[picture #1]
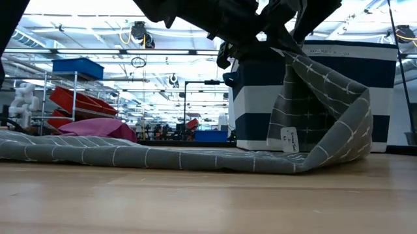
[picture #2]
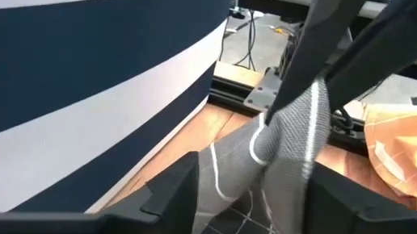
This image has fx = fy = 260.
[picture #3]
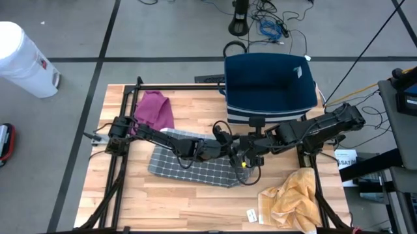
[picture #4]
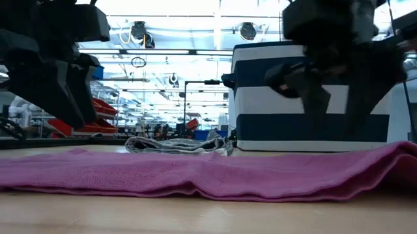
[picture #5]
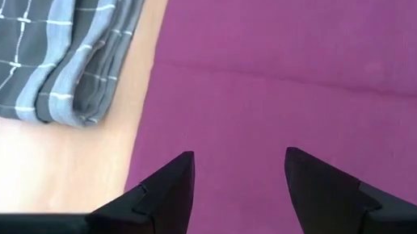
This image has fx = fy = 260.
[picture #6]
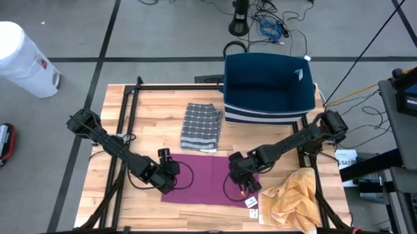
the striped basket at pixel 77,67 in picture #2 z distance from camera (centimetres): 16.8
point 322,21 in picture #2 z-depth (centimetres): 8.9
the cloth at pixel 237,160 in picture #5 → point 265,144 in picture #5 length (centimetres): 1.9
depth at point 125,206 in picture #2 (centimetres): 6.1
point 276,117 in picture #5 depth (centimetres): 15.3
